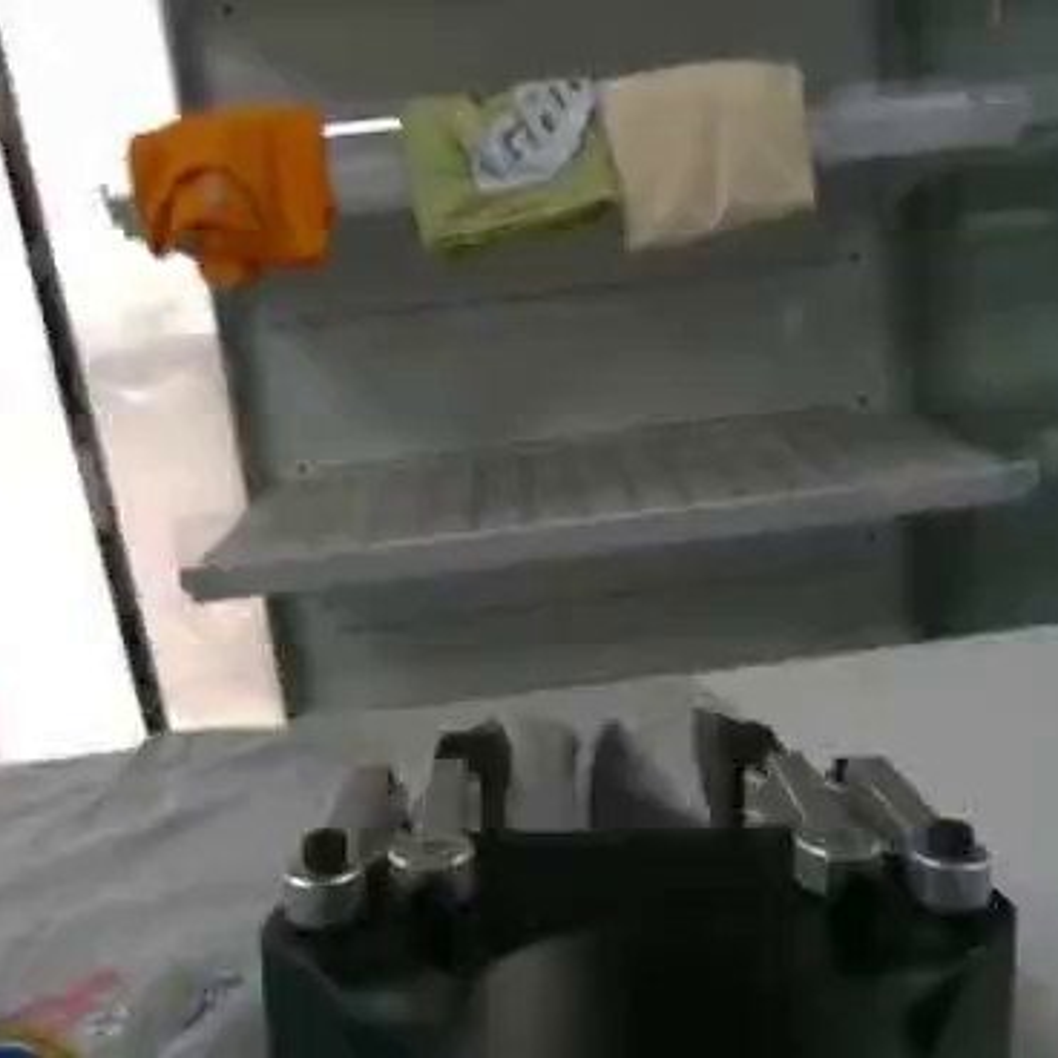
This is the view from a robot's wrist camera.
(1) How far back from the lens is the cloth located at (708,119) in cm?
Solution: 89.8 cm.
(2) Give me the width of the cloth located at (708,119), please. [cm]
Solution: 18.6 cm.
